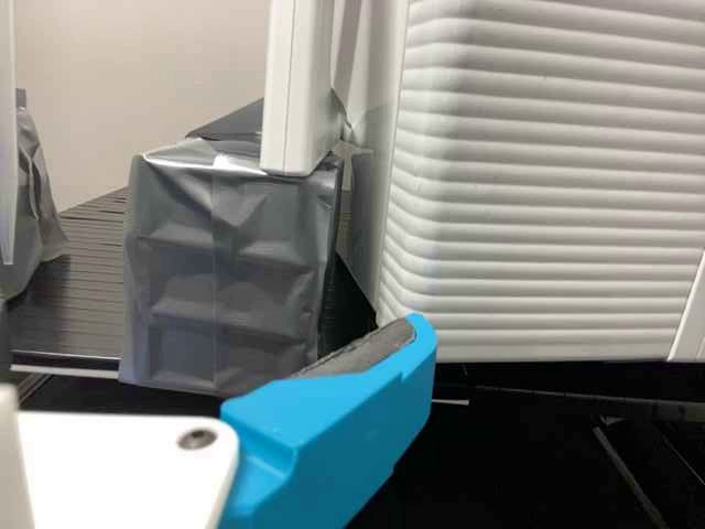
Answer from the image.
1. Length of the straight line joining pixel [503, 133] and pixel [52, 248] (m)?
Just about 0.360 m.
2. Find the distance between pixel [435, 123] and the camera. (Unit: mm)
Its depth is about 171 mm.
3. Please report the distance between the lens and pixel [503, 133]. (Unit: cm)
Roughly 17.2 cm from the viewpoint.
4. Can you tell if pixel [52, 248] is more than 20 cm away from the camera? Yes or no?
Yes
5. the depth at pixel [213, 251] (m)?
The camera is 0.204 m from pixel [213, 251].
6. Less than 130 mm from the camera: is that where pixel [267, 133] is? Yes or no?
No
